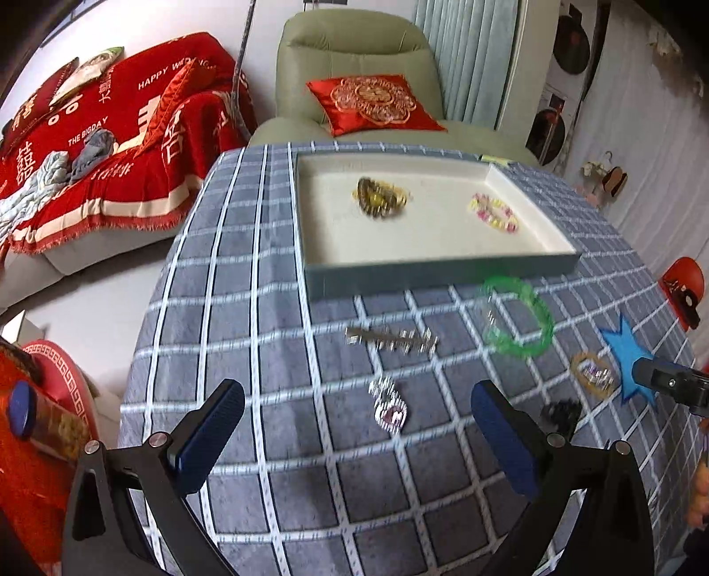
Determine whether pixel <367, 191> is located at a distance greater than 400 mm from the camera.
no
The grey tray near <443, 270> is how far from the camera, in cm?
19.6 cm from the camera.
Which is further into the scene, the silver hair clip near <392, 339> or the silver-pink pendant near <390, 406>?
My answer is the silver hair clip.
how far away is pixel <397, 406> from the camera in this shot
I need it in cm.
That's 15.4 cm.
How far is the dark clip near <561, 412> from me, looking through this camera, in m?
It's about 0.137 m away.
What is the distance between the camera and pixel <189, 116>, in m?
Somewhere near 0.531 m.
